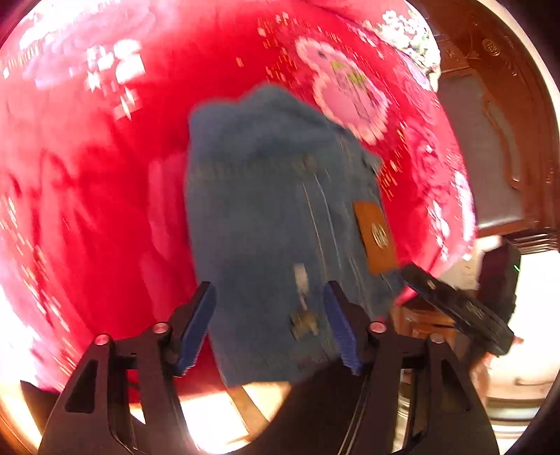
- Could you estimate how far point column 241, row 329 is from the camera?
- 148 mm
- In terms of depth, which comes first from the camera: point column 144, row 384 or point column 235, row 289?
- point column 144, row 384
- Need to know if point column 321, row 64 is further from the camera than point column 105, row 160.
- yep
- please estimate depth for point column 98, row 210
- 133 mm
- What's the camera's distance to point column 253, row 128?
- 164 mm
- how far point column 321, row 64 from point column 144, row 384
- 406 mm
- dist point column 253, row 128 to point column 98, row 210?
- 145 mm
